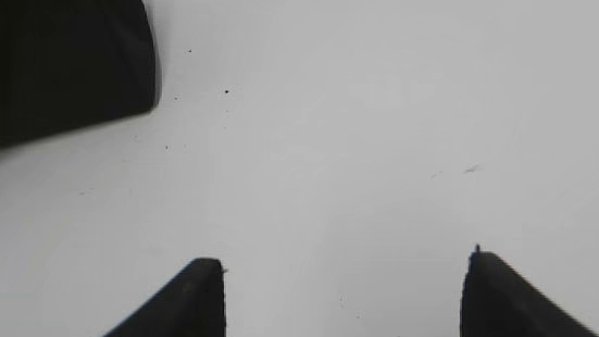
In the gripper's own coordinates, how far up or down is the bag @ column 66, row 32 from its approach axis, in inches?
=> 0.6 inches up
In which direction and by how much should the end effector translate sideways to align with the bag @ column 66, row 32?
(A) 7.6 inches to the left (B) 7.6 inches to the right
=> A
How far does the bag @ column 66, row 32 lie from the point of view of this shot?
(A) 15.1 inches (B) 8.4 inches
=> A
